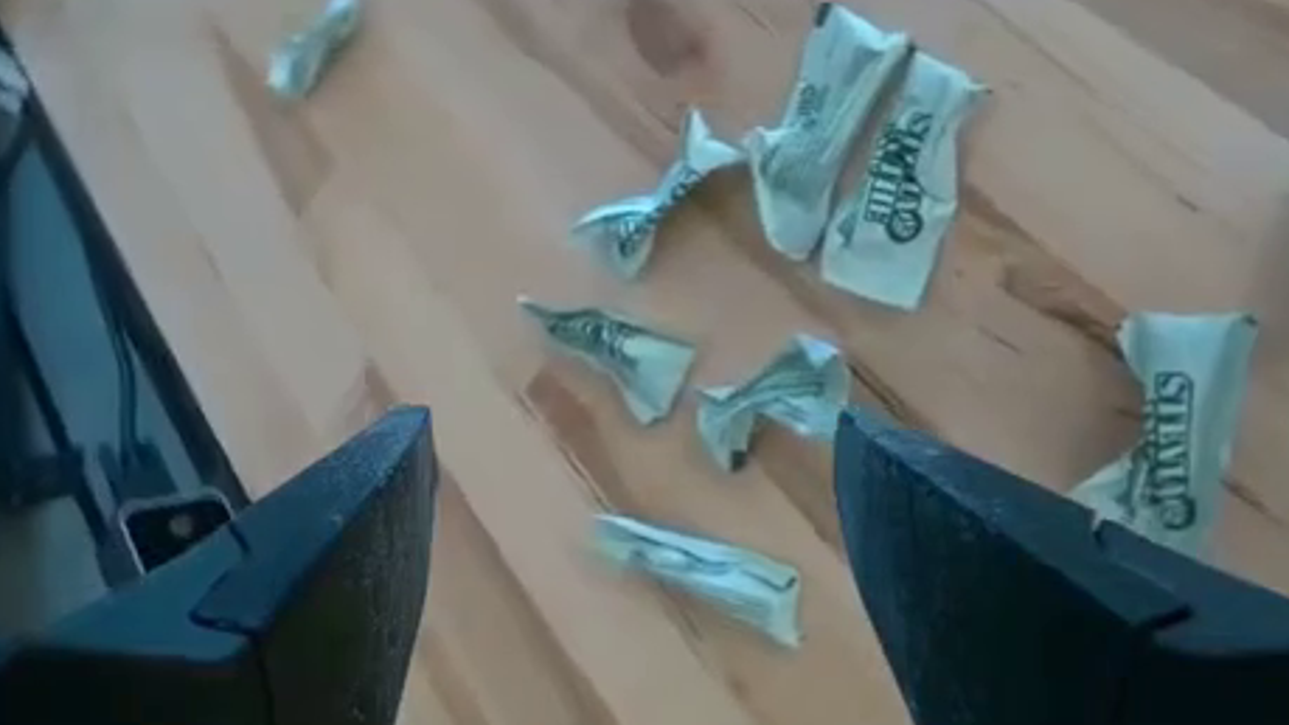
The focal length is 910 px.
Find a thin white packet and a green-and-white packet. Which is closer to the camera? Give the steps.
Thin white packet: at (723, 574), depth ≈ 24.6 cm
Green-and-white packet: at (886, 237), depth ≈ 22.0 cm
Depths: 22.0 < 24.6
Answer: green-and-white packet
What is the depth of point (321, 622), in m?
0.069
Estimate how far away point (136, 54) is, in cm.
45.6
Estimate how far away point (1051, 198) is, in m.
0.204
